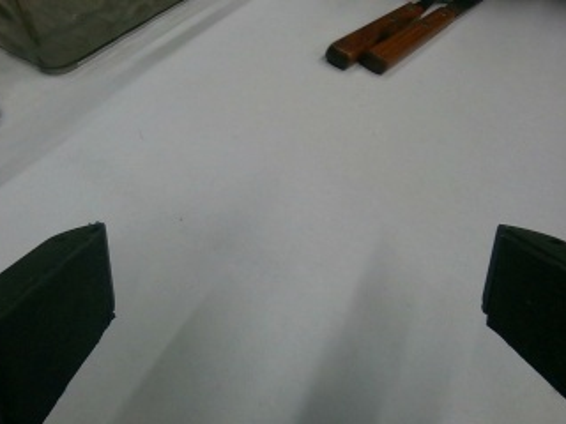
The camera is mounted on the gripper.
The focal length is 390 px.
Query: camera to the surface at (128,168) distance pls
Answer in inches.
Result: Approximately 6.2 inches.
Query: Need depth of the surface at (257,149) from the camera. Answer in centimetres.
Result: Approximately 17.5 centimetres.
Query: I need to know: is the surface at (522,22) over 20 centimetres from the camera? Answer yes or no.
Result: yes
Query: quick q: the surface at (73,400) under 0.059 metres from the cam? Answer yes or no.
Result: no
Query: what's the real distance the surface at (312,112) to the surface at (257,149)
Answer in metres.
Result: Approximately 0.041 metres.
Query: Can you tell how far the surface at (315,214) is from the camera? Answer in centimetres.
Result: I'd estimate 15.8 centimetres.
